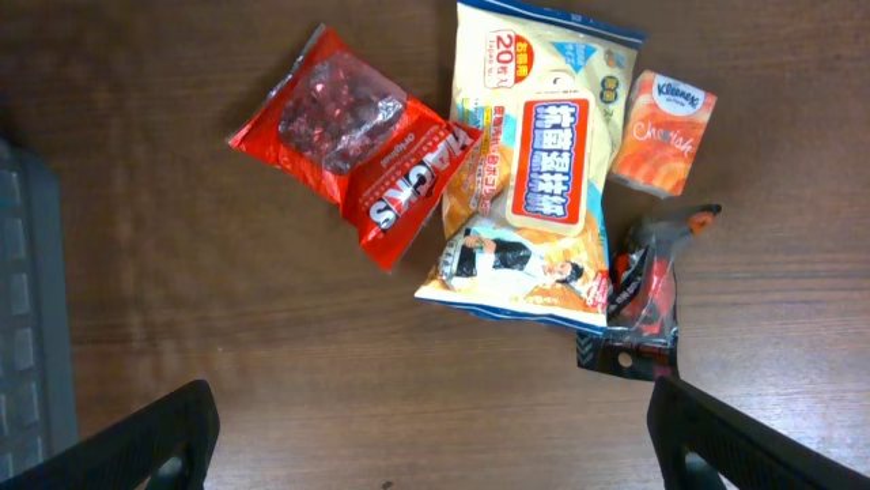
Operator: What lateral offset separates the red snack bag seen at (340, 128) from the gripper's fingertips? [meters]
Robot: left 0.064
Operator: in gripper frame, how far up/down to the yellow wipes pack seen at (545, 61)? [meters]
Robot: up 0.053
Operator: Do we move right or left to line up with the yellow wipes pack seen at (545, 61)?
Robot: right
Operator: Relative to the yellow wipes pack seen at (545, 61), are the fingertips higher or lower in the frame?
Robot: lower
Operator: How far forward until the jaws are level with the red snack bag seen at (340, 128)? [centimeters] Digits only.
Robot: 23.3
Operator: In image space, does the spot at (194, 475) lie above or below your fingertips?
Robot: below
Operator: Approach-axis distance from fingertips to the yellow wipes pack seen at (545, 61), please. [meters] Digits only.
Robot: 0.249
